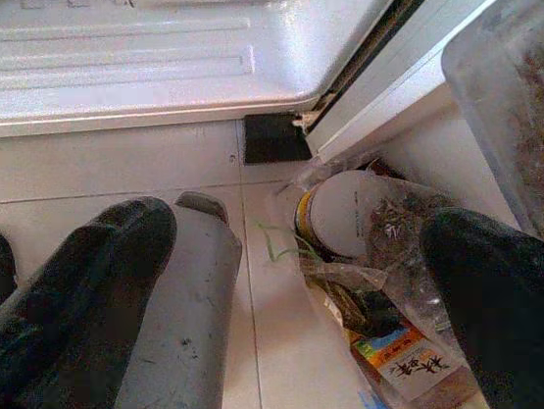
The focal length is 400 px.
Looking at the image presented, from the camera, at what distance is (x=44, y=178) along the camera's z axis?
0.553 meters

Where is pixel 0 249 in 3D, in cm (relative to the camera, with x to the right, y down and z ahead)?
(-37.1, 6.1, 53.0)

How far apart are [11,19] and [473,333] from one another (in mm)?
559

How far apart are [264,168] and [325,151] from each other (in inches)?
8.11

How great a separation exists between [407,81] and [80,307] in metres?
0.185

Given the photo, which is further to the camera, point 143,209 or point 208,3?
point 208,3

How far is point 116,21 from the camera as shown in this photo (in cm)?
45.9

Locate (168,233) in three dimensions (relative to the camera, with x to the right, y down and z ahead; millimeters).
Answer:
(-26, 7, 100)

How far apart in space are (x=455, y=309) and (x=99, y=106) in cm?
46.3

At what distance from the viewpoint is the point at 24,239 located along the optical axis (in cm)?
54.7

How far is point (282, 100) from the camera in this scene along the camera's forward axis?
48.4 cm

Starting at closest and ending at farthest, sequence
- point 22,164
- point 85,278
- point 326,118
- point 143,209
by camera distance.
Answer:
point 85,278, point 143,209, point 326,118, point 22,164

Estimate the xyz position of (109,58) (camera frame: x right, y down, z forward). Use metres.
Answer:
(-0.194, -0.174, 0.459)

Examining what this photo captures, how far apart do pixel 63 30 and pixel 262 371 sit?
519mm

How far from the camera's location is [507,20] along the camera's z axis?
0.108 m

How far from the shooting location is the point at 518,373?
0.073m

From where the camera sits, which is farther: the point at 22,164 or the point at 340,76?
the point at 22,164

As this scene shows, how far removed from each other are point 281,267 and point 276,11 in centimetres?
34.6

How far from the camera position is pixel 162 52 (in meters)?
0.466

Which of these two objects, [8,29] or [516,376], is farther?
[8,29]

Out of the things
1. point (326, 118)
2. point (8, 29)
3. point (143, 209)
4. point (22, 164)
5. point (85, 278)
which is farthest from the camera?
point (22, 164)

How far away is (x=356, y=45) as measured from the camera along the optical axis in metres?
0.328

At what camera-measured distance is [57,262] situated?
0.215 feet
